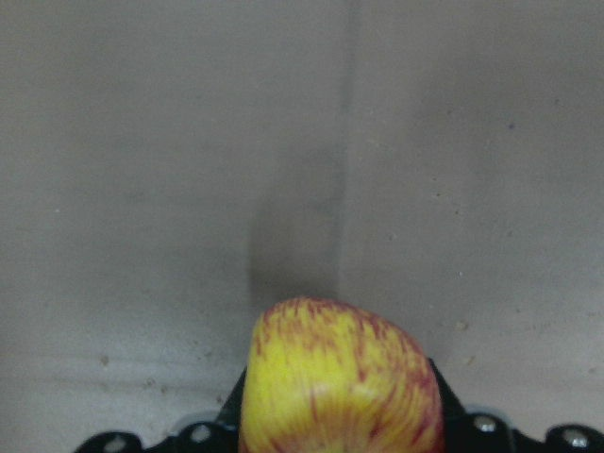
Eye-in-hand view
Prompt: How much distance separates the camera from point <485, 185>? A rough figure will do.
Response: 6 inches

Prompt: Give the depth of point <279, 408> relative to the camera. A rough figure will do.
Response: 4 inches

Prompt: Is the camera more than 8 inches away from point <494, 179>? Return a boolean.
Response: false

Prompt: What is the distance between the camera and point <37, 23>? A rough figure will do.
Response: 6 inches

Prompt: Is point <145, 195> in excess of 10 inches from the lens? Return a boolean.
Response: false

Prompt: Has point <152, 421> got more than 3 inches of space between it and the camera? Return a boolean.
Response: true

